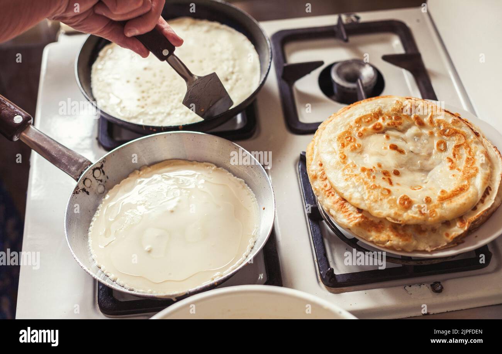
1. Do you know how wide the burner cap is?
around 62 mm
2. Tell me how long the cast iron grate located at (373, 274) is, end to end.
around 204 mm
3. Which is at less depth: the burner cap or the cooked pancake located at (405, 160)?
the cooked pancake
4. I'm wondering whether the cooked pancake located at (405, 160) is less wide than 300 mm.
yes
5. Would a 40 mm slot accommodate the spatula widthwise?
no
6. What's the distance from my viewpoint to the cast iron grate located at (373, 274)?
around 739 mm
